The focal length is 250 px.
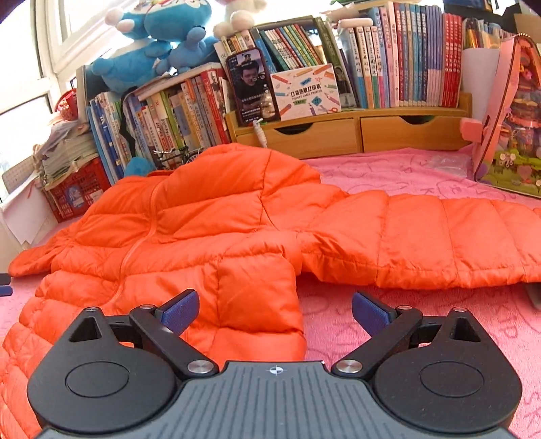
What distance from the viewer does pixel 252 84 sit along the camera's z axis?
433 millimetres

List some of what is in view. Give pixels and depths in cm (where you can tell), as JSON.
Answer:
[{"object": "pink toy bag", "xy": [507, 135]}, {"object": "wooden drawer shelf", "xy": [338, 135], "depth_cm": 43.0}]

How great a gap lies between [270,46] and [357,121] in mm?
234

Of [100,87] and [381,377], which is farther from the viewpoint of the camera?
[100,87]

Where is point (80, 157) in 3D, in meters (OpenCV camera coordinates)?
(-0.495, -0.191, 0.477)

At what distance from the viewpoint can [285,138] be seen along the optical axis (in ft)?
1.474

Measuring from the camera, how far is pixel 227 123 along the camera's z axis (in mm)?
458

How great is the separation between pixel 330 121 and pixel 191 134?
306 millimetres

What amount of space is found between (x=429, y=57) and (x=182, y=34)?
0.499 metres

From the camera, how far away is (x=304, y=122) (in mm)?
429

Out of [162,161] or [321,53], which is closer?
[321,53]

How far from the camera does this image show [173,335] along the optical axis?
0.231 ft

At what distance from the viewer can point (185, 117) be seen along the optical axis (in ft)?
1.639

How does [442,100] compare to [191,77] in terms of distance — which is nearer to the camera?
[442,100]

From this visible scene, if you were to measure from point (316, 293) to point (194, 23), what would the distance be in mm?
541

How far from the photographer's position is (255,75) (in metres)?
0.425

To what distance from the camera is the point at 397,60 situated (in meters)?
0.352

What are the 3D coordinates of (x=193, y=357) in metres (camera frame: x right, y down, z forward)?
(-0.022, 0.034, 0.060)
